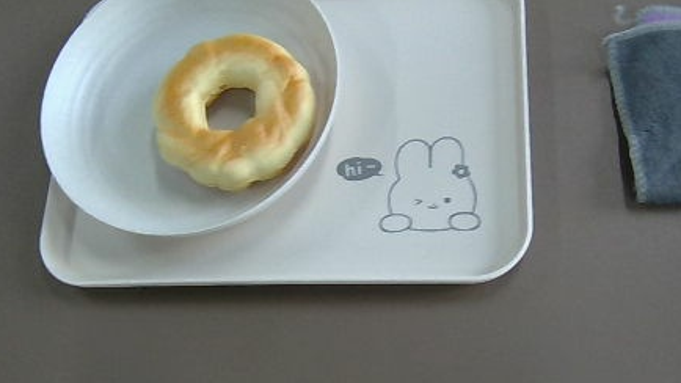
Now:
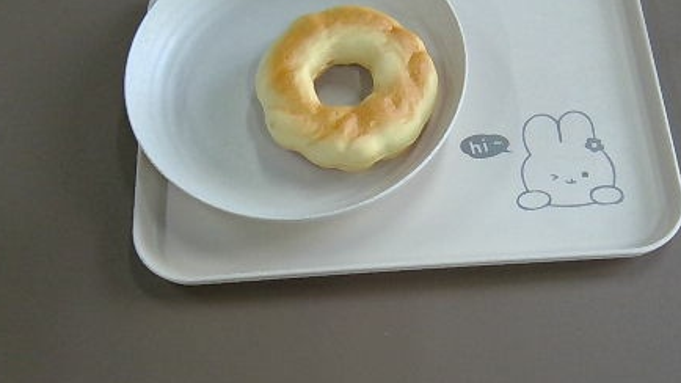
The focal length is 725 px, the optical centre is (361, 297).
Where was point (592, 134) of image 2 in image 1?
[461, 160]
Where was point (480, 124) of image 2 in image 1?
[358, 148]
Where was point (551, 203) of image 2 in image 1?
[411, 227]
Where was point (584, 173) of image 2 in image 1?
[446, 199]
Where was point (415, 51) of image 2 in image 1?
[292, 79]
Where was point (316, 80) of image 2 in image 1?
[208, 104]
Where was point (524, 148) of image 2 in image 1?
[395, 172]
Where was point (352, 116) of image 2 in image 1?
[227, 141]
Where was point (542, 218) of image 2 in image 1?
[400, 241]
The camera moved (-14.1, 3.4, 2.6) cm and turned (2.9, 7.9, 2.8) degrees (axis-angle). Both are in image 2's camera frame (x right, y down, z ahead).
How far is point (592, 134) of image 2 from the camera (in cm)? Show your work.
Match in image 1: (461, 160)
Lens distortion: small
Without the rotation = (461, 160) rotated by (-2.9, -7.9, -2.8) degrees = (354, 197)
Parallax in x = 354 - 592 = -238 px
Pixels from centre = 354 - 361 = -7 px
Depth = (focal length · move right - pixels from centre · move ahead) / parallax = (725 · (-14.1) - (-7) · 2.6) / (-238) = (-10222.5 - (-18.2)) / (-238) = -10204.3 / (-238) = 42.9 cm
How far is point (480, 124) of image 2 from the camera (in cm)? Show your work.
Match in image 1: (358, 148)
Lens distortion: small
Without the rotation = (358, 148) rotated by (-2.9, -7.9, -2.8) degrees = (251, 187)
Parallax in x = 251 - 480 = -229 px
Pixels from centre = 251 - 361 = -110 px
Depth = (focal length · move right - pixels from centre · move ahead) / parallax = (725 · (-14.1) - (-110) · 2.6) / (-229) = (-10222.5 - (-286)) / (-229) = -9936.5 / (-229) = 43.4 cm
